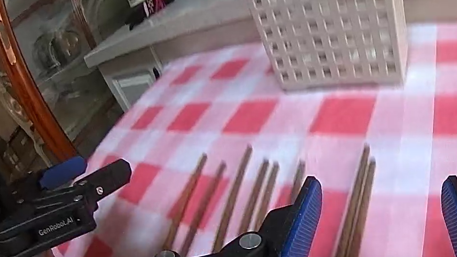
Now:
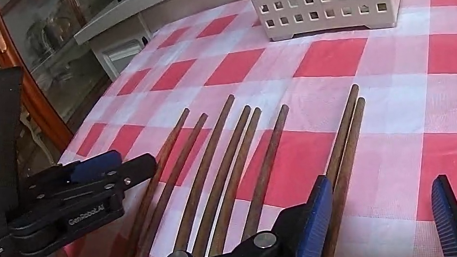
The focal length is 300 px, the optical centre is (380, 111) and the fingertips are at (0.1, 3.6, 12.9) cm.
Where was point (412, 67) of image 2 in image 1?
[419, 129]
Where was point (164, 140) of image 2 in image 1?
[183, 184]
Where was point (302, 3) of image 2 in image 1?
[316, 60]
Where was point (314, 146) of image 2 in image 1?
[329, 203]
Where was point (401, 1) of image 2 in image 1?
[409, 57]
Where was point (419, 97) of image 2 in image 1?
[424, 159]
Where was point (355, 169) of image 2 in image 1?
[367, 226]
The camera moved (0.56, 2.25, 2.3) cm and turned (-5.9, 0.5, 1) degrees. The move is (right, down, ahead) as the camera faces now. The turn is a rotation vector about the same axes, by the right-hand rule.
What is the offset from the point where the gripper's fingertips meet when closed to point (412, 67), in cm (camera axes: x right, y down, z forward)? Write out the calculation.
Same point in image 1: (419, 129)
Lens distortion: small
Corrected for the turn = (419, 129) rotated by (5.9, -0.5, -1) degrees = (416, 97)
Disparity in y = 97 - 67 = 30 px
Pixels from centre = 97 - 111 = -14 px
Depth = (focal length · move down - pixels from centre · move ahead) / disparity = (300 · 2.25 - (-14) · 2.3) / 30 = (675 - (-32.2)) / 30 = 707.2 / 30 = 23.6 cm
Right of the camera = (x - centre x) · depth / focal length = (412 - 380) · 23.6 / 300 = 2.5 cm
Down from the camera = (y - centre y) · depth / focal length = (67 - 111) · 23.6 / 300 = -3.5 cm
Offset = (right, down, depth) - fingertips = (2.5, -3.5, 23.6) - (0.1, 3.6, 12.9) = (2.4, -7.1, 10.7) cm
Between the fingers? no
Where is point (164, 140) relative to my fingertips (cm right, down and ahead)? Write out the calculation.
Same point in image 1: (183, 184)
Lens distortion: too large to triangulate
Depth by eye ≈ 22.0 cm
Right of the camera ≈ -19.7 cm
Down from the camera ≈ 2.6 cm
Offset = (right, down, depth) - fingertips = (-19.7, 2.6, 22.0) - (0.1, 3.6, 12.9) = (-19.8, -1.0, 9.1) cm
Between the fingers? no
